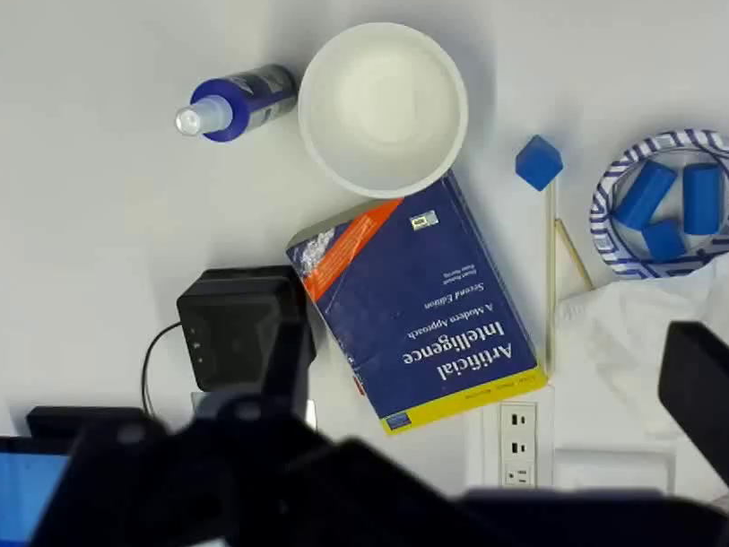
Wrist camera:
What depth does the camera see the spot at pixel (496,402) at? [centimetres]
69.7 centimeters
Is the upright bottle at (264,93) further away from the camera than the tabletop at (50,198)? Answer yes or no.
no
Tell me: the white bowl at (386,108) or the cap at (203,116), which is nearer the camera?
the cap
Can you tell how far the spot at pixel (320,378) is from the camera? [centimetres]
79.0 centimeters
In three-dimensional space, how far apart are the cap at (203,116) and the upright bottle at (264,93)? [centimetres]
9.1 centimeters
